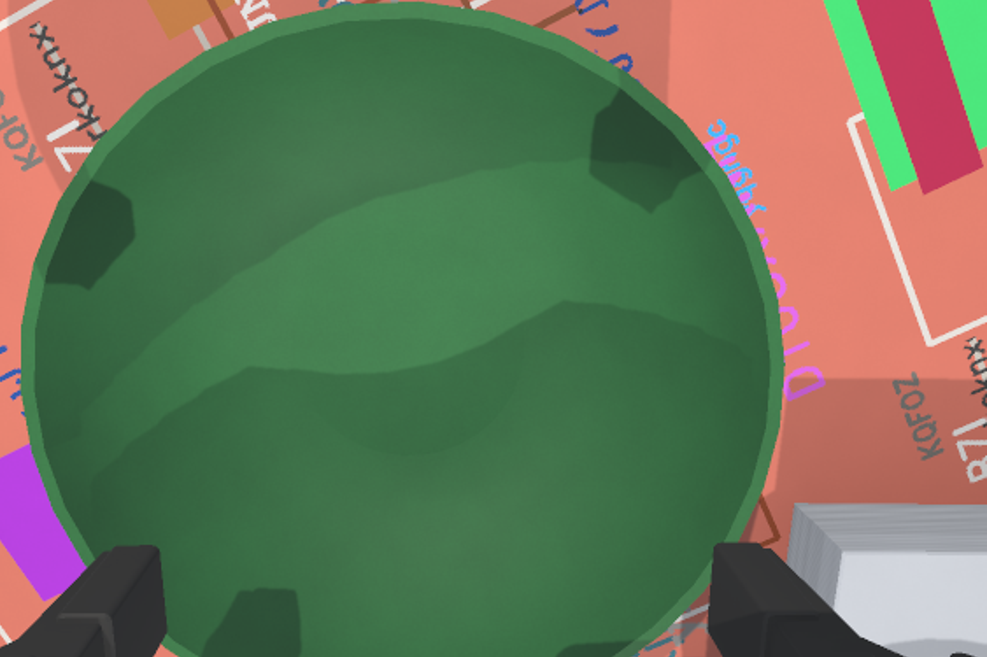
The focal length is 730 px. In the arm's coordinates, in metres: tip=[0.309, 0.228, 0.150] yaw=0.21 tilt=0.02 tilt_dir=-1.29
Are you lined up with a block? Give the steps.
Block: pixel (898, 572)
Spot straight below the gripper: (434, 438)
Gap right in the picture ≈ 0.124 m
Gap up in the picture ≈ -0.029 m
Picture right, in the arm's axes = (cos(yaw), sin(yaw)) = (cos(0.21), sin(0.21)) = (0.978, 0.208)
Picture up, in the arm's axes = (-sin(yaw), cos(yaw)) = (-0.208, 0.978)
Move = gap right × picture right + gap up × picture up = 0.124 × (0.978, 0.208) + (-0.029) × (-0.208, 0.978) = (0.127, -0.003) m
New position = tip + move = (0.309, 0.228) + (0.127, -0.003) = (0.436, 0.225) m
Distance to move = √(0.127² + (-0.003)²) = 0.127 m
Lined up (within 0.02 m)? 0.127 ≥ 0.02, so no
